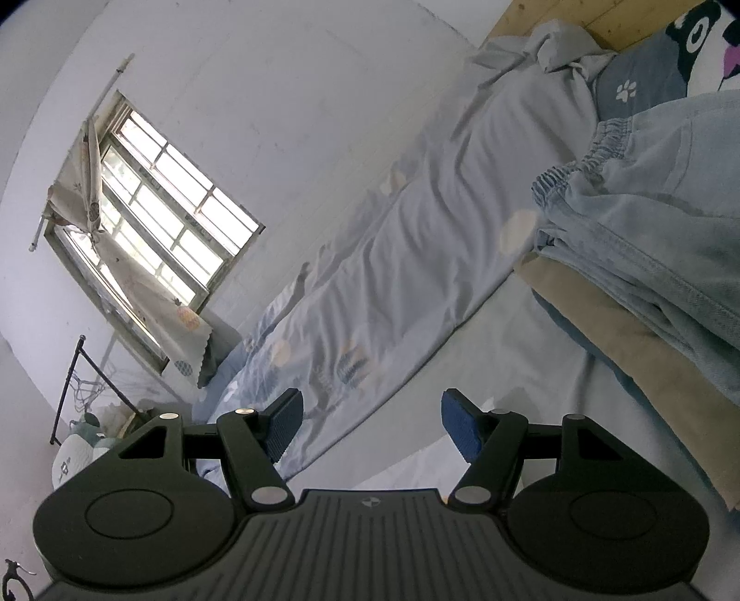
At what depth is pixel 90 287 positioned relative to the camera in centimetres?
145.0

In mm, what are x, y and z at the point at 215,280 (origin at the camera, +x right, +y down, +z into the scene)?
(-713, -150, 1479)

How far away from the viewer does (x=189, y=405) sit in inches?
61.59

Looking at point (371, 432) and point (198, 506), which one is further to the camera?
point (371, 432)

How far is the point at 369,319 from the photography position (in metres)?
0.793

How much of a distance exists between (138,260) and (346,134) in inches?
45.83

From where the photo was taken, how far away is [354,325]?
822mm

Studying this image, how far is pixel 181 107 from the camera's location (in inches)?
46.38

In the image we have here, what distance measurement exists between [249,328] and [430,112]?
3.793ft

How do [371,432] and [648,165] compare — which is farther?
[371,432]

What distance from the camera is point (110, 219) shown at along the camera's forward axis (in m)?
1.372

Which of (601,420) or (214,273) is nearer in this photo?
(601,420)

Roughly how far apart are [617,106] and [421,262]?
0.542m

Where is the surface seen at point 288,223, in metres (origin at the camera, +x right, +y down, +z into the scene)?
(-0.323, -0.355, 1.311)

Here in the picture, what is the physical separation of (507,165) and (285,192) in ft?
2.978

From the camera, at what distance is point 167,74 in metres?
1.116

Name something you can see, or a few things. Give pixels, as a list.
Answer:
- barred window (153,222)

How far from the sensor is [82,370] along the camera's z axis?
1.386 metres
